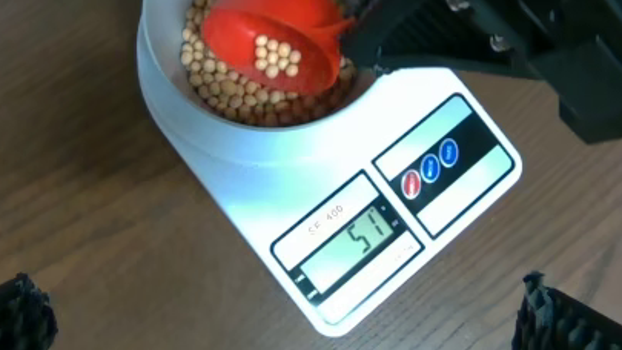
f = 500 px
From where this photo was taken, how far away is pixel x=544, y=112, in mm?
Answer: 315 mm.
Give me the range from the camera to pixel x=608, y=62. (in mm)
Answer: 104 mm.
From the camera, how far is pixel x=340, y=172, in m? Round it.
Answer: 0.28 m.
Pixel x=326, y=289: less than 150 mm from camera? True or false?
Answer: False.
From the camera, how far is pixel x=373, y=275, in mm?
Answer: 274 mm.
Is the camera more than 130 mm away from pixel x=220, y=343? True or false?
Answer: True.
